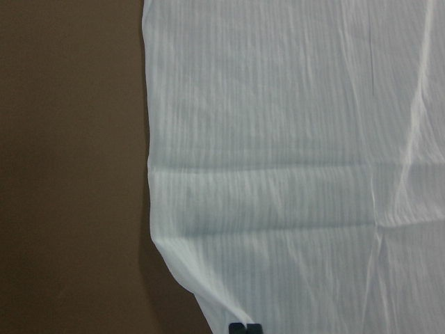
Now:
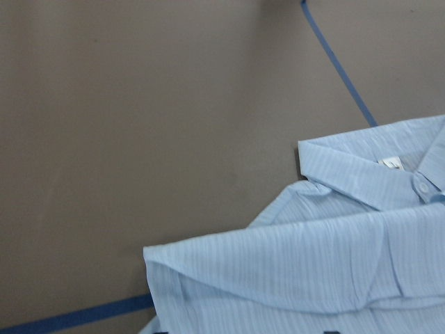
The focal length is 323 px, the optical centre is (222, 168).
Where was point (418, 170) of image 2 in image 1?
out of view
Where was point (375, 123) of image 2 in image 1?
out of view
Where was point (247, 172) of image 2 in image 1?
out of view
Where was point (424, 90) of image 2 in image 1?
out of view
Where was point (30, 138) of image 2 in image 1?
out of view
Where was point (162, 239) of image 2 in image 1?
out of view
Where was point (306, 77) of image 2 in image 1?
out of view
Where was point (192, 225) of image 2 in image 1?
out of view
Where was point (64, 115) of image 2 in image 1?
out of view
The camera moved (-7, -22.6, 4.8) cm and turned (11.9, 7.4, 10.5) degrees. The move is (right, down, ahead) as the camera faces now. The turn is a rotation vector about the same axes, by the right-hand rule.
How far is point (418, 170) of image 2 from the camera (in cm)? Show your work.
Same point in image 1: out of view, so can't triangulate
Estimated depth ≈ 33.0 cm
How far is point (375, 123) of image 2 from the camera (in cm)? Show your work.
Same point in image 1: out of view, so can't triangulate
Estimated depth ≈ 35.8 cm
